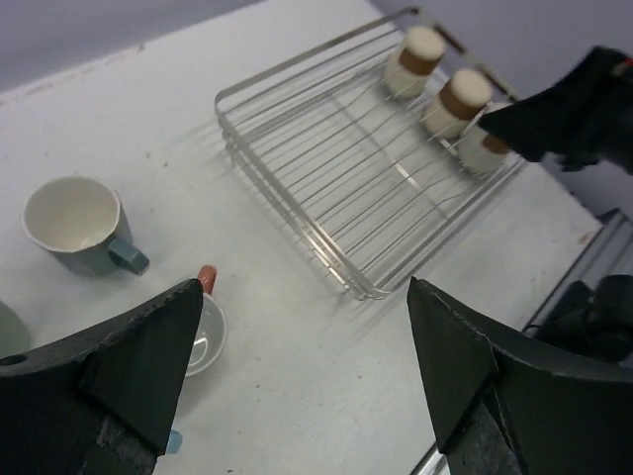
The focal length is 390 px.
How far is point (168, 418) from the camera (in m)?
0.13
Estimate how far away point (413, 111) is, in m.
0.67
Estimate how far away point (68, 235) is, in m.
0.38
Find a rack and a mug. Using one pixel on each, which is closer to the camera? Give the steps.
Rack: pixel (339, 153), depth ≈ 59.3 cm
Mug: pixel (73, 217), depth ≈ 37.6 cm
Compare the depths: 37.6 < 59.3
Closer to the camera: mug
